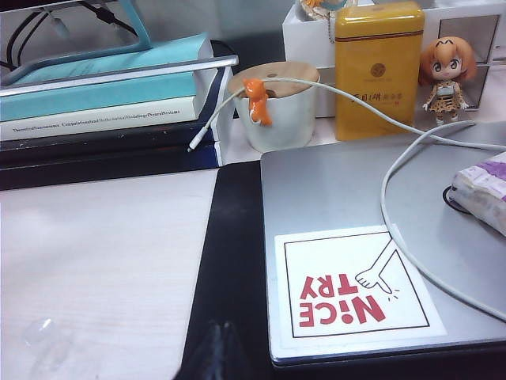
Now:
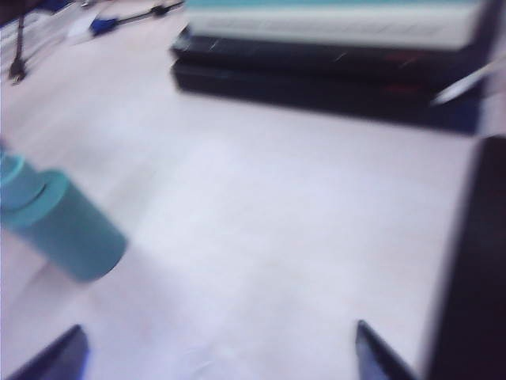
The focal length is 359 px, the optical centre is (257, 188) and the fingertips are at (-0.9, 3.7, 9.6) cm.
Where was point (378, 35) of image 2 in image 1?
[143, 118]
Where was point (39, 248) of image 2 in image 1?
out of view
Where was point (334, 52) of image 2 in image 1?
[117, 133]
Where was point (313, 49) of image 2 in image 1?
[102, 134]
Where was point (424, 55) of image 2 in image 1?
[178, 124]
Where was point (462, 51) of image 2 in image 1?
[199, 118]
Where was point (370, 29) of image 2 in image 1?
[138, 116]
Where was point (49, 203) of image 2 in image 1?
out of view
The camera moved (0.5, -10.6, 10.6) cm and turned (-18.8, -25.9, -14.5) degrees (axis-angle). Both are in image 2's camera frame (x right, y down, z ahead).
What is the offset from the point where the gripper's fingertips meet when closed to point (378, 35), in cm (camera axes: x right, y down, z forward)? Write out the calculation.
In image 1: (143, 118)
Lens distortion: small
Corrected for the turn = (143, 118) rotated by (18.8, 25.9, 14.5) degrees = (345, -23)
Shift in y = -23 - 35 = -58 px
Pixels from centre = -23 - 188 = -211 px
Depth = (focal length * move down - pixels from centre * move ahead) / shift = (359 * (-10.6) - (-211) * 10.6) / (-58) = (-3805.4 - (-2236.6)) / (-58) = -1568.8 / (-58) = 27.0 cm
Right of the camera = (x - centre x) * depth / focal length = (378 - 257) * 27.0 / 359 = 9.1 cm
Down from the camera = (y - centre y) * depth / focal length = (35 - 188) * 27.0 / 359 = -11.5 cm
Offset = (right, down, depth) - fingertips = (9.1, -11.5, 27.0) - (-0.9, 3.7, 9.6) = (10.0, -15.2, 17.4) cm
Is that point where the fingertips would close? no
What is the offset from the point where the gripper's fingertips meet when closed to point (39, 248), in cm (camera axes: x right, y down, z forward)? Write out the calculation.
In image 1: out of view, so can't triangulate
Depth ~ 21.7 cm
Right of the camera = (x - centre x) * depth / focal length = (39 - 257) * 21.7 / 359 = -13.2 cm
Down from the camera = (y - centre y) * depth / focal length = (248 - 188) * 21.7 / 359 = 3.6 cm
Offset = (right, down, depth) - fingertips = (-13.2, 3.6, 21.7) - (-0.9, 3.7, 9.6) = (-12.3, -0.1, 12.1) cm
Is that point where the fingertips would close? no
